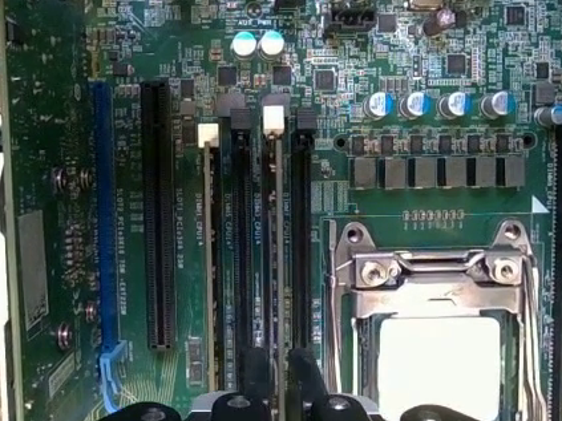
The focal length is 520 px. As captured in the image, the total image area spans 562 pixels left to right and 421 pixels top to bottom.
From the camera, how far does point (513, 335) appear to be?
0.191 metres

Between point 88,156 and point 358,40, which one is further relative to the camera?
point 358,40

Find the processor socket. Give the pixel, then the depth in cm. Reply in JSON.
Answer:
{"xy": [436, 332], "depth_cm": 18.5}

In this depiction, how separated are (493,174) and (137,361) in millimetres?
140

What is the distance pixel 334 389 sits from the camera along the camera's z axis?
0.185 meters

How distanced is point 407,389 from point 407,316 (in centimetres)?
2.5

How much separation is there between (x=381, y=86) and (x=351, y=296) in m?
0.073

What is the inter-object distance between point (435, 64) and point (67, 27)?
0.398 ft

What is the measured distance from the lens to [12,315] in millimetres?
108

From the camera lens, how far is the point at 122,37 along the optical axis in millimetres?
175

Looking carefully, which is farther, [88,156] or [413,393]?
[413,393]

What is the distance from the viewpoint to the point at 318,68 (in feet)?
0.595

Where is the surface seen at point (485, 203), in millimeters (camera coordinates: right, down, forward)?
(72, -2, 190)

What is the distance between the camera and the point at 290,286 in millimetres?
183

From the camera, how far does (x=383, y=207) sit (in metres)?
0.186

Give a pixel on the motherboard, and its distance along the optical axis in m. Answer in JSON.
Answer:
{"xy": [55, 79], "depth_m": 0.131}

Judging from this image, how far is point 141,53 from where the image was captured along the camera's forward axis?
176 mm

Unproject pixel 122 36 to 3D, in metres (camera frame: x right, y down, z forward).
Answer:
(-0.054, -0.060, 0.175)
